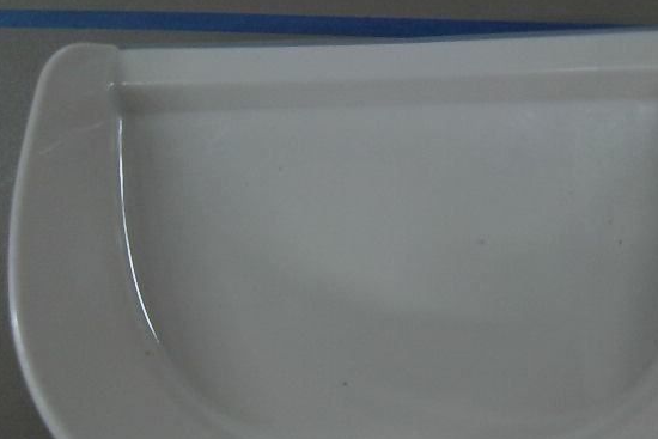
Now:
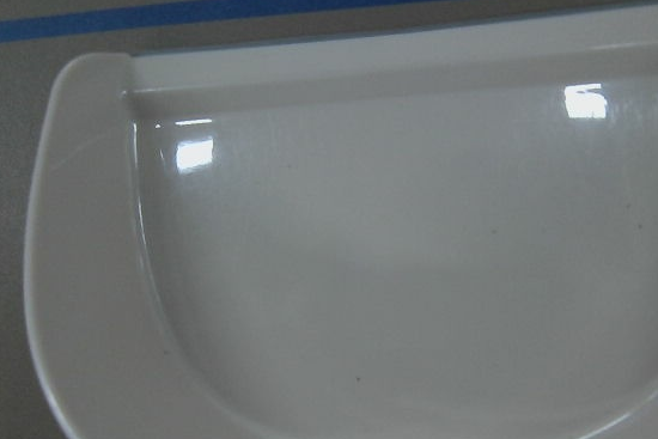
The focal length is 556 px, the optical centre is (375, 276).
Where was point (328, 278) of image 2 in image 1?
[301, 264]
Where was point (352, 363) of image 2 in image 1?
[313, 341]
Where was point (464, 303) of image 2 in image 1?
[420, 298]
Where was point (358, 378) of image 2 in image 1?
[317, 355]
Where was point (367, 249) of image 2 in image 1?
[339, 242]
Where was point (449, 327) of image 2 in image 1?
[404, 317]
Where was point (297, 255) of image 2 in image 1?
[275, 242]
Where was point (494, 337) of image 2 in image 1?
[444, 330]
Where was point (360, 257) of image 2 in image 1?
[332, 249]
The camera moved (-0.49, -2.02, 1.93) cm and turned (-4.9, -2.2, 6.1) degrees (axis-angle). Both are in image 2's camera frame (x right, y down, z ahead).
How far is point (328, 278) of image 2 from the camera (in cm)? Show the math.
Match in image 1: (301, 264)
Lens distortion: small
With the camera's turn undone = (301, 264) rotated by (4.9, 2.2, -6.1) degrees = (319, 223)
Parallax in y = 223 - 278 = -55 px
Pixels from centre = 223 - 276 = -53 px
Depth = (focal length * move down - pixels from centre * move ahead) / parallax = (556 * (-2.02) - (-53) * 1.93) / (-55) = (-1123.12 - (-102.29)) / (-55) = -1020.83 / (-55) = 18.6 cm
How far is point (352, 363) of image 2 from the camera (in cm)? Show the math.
Match in image 1: (313, 341)
Lens distortion: small
With the camera's turn undone = (313, 341) rotated by (4.9, 2.2, -6.1) degrees = (340, 298)
Parallax in y = 298 - 363 = -65 px
Pixels from centre = 298 - 276 = 22 px
Depth = (focal length * move down - pixels from centre * move ahead) / parallax = (556 * (-2.02) - 22 * 1.93) / (-65) = (-1123.12 - 42.46) / (-65) = -1165.58 / (-65) = 17.9 cm
